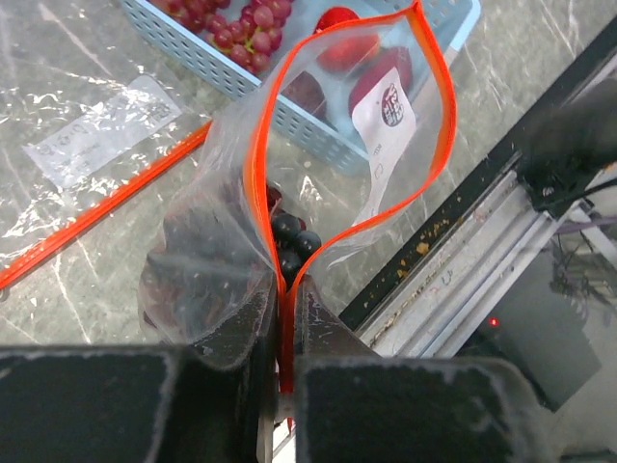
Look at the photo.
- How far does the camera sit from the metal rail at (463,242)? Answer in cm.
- Close to 41.9 centimetres.
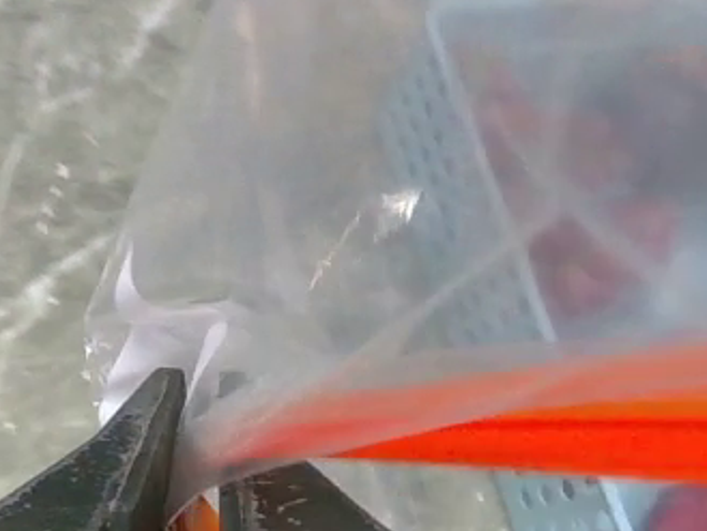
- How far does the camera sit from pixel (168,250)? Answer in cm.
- Close to 37.5 centimetres.
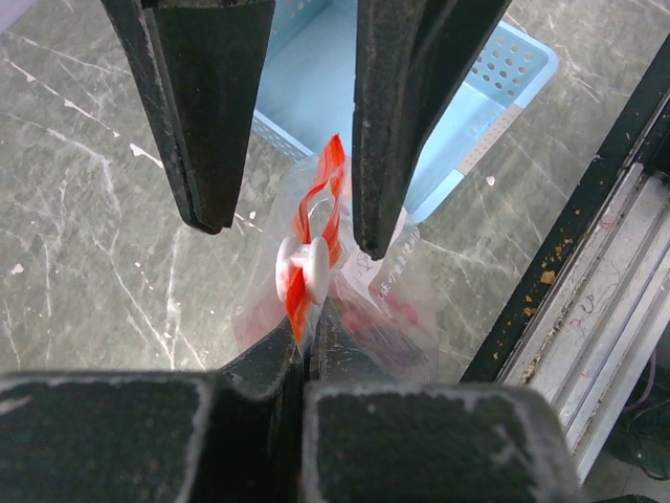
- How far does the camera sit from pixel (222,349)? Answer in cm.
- Close to 38.5 centimetres.
